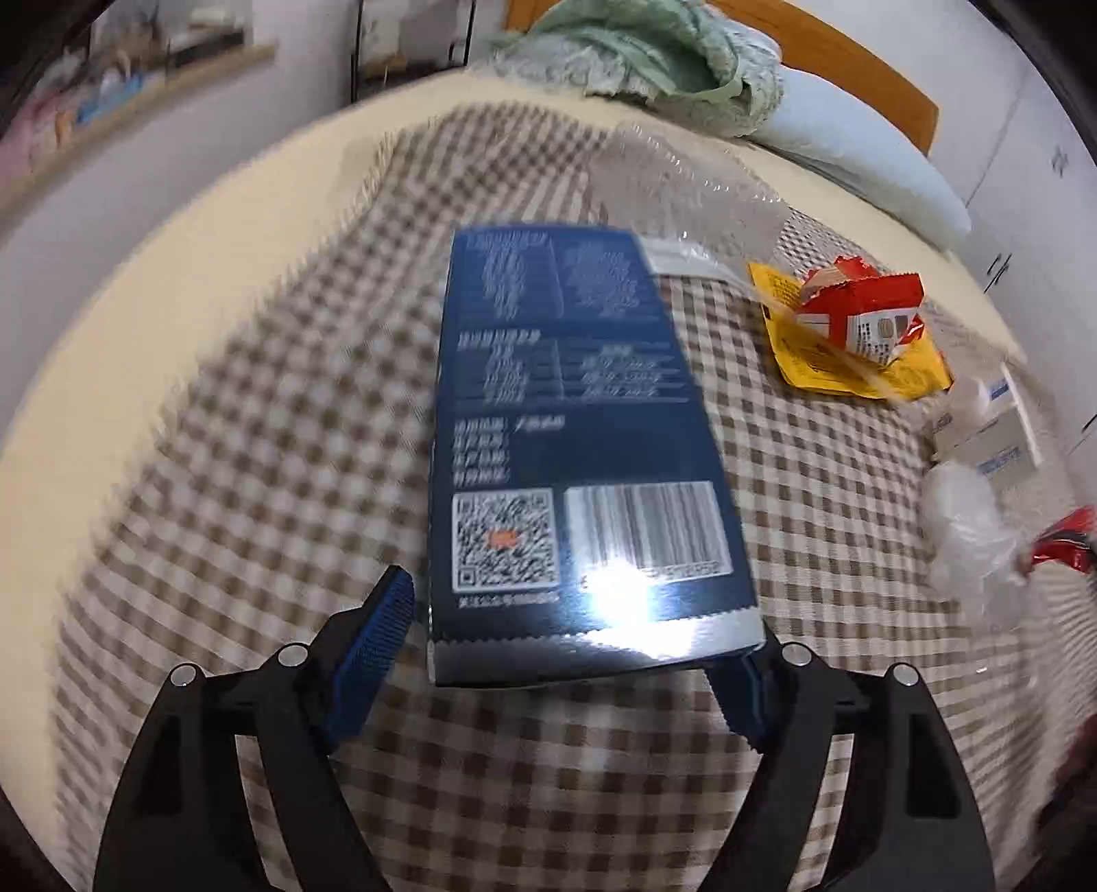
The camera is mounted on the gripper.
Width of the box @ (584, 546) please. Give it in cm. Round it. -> 6 centimeters
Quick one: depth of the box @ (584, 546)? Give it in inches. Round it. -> 3 inches
